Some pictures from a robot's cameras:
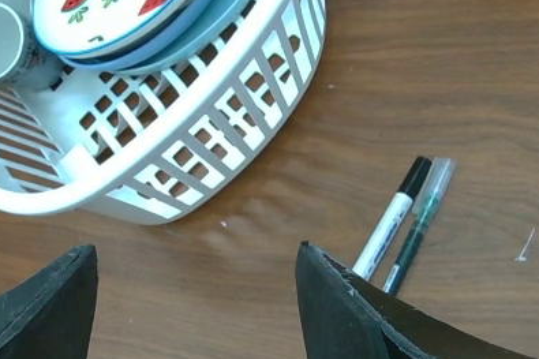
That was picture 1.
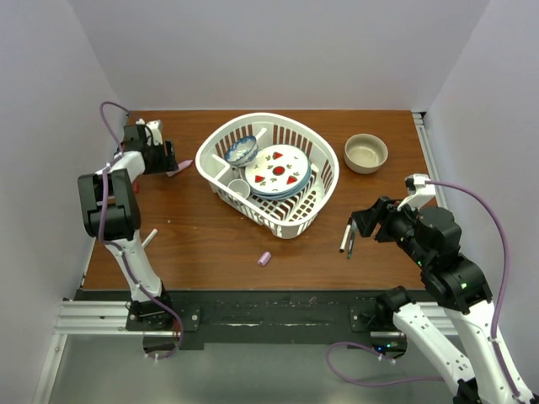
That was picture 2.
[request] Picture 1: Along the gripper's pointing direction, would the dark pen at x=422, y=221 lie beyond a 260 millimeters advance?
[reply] Nope
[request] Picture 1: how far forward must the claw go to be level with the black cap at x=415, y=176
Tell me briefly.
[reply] 167 millimeters.
